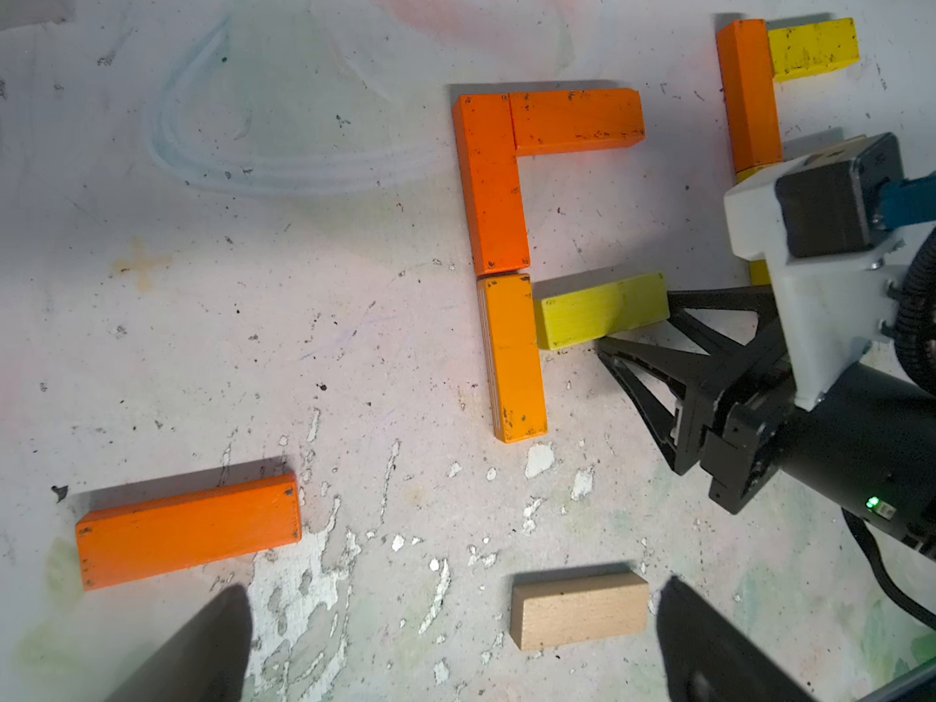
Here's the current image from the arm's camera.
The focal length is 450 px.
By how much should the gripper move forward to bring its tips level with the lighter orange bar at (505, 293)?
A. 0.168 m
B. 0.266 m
A
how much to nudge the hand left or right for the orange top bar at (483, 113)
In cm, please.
right 1.6 cm
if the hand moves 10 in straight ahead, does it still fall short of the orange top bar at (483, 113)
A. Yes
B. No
B
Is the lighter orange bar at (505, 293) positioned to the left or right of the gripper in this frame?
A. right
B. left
A
